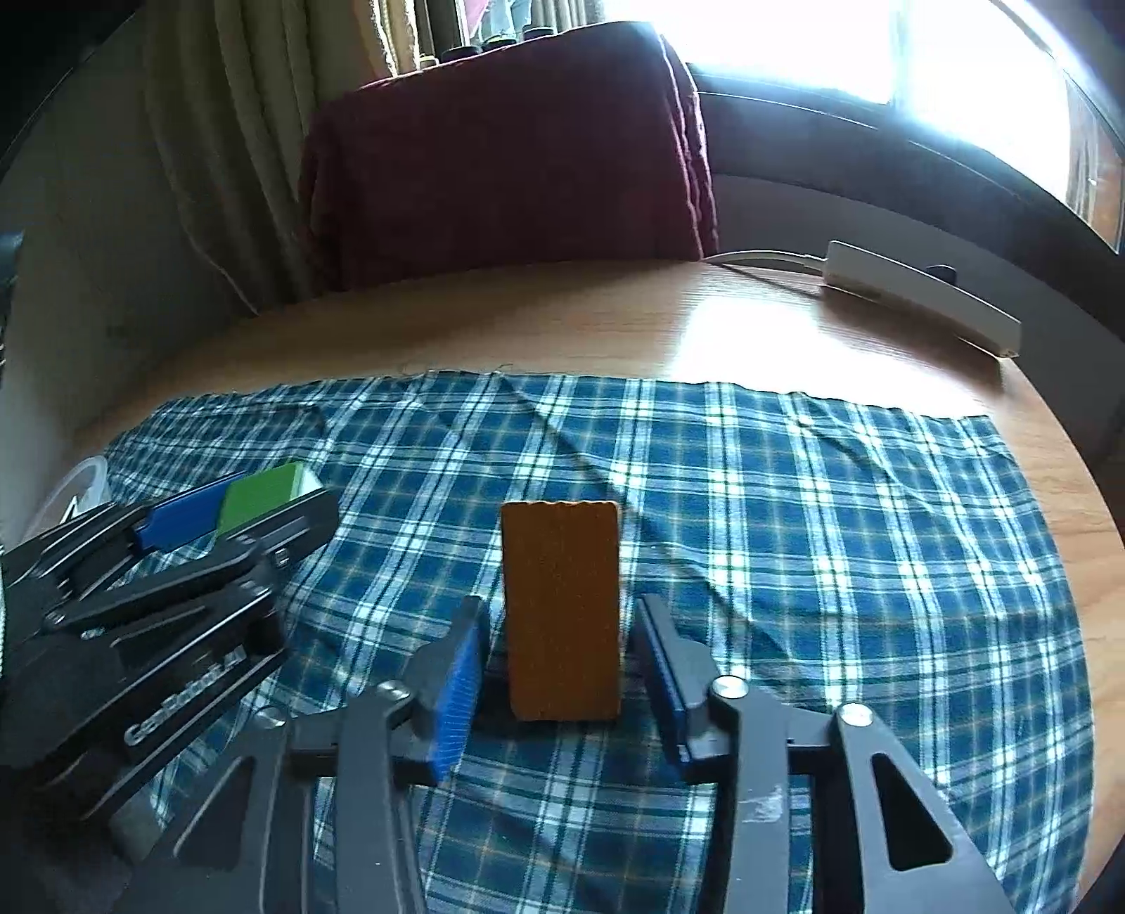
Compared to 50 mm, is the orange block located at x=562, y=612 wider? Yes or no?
no
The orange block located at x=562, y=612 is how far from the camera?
about 104 mm
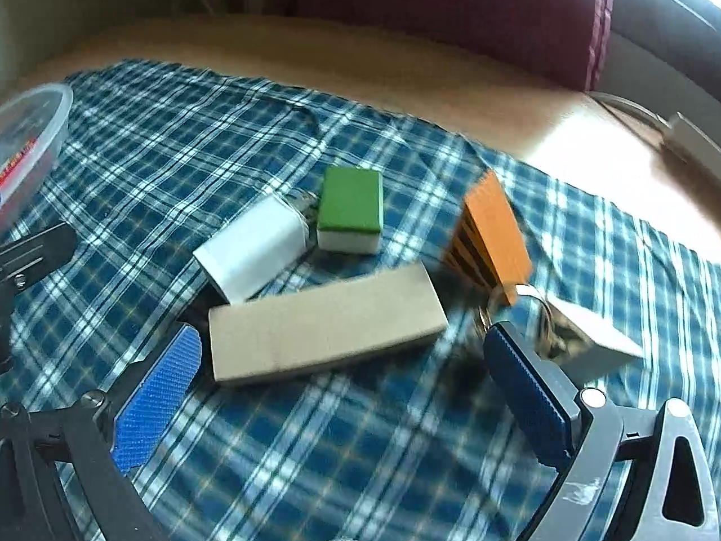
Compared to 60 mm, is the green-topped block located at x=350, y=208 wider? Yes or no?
no
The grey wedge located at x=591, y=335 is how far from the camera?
about 96 mm
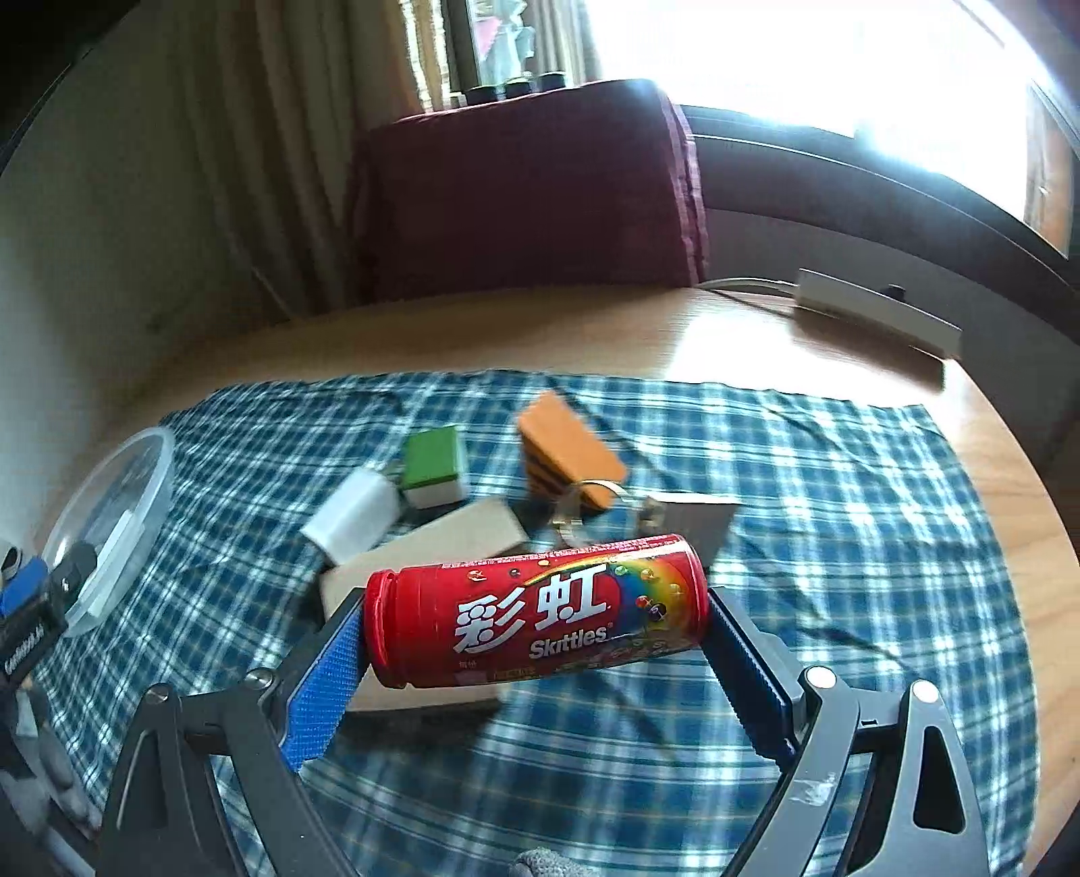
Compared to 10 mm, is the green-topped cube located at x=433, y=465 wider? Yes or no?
yes
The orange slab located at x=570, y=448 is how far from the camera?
about 190 mm
